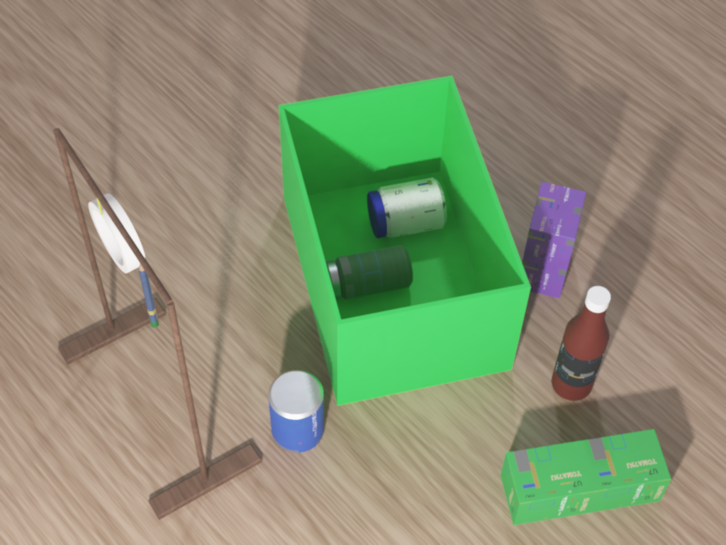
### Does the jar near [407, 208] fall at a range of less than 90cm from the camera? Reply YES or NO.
NO

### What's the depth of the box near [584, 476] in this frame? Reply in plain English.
Maybe 170cm.

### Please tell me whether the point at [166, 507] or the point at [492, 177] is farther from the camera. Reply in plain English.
The farther one is the point at [492, 177].

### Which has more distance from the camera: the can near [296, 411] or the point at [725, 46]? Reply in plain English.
The point at [725, 46], I'd say.

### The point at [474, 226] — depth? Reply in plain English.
191cm from the camera.

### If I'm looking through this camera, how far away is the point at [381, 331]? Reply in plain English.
The point at [381, 331] sits about 170cm away.

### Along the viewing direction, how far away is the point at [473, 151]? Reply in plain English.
That's 183cm.

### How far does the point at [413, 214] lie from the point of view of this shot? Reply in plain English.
Looks like 195cm.

